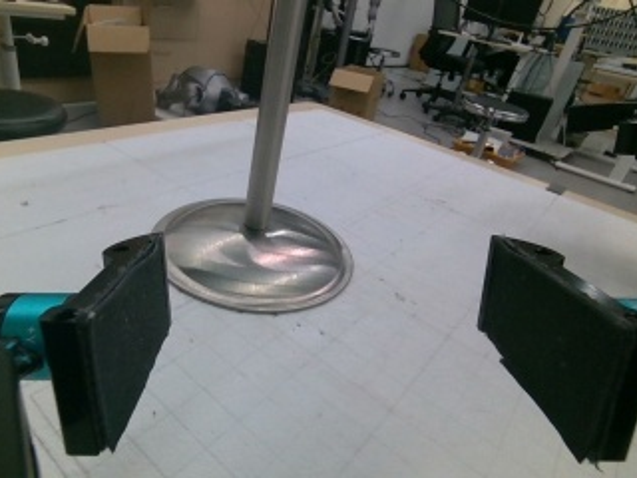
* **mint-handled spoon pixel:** Not in the image
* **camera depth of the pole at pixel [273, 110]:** 26.5cm
